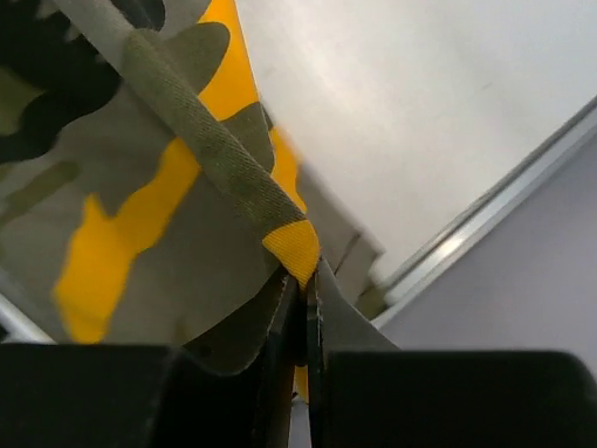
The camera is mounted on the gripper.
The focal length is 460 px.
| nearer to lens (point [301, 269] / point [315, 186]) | Point [301, 269]. |
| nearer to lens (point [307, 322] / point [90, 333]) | Point [307, 322]. |
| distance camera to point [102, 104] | 25.8 centimeters. |
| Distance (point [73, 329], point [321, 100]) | 19.6 centimeters. |
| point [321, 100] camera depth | 26.9 centimeters. |
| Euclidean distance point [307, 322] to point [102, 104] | 21.6 centimeters. |
